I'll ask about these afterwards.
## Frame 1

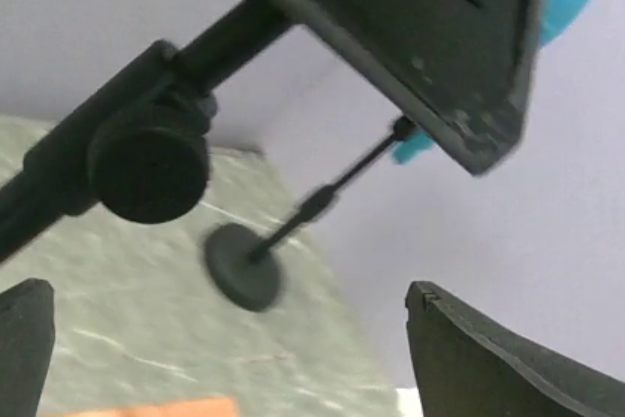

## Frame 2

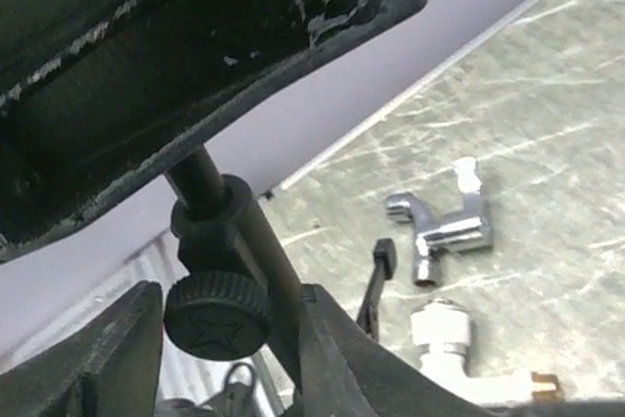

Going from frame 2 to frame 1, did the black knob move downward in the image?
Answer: No.
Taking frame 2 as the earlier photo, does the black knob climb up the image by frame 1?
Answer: Yes.
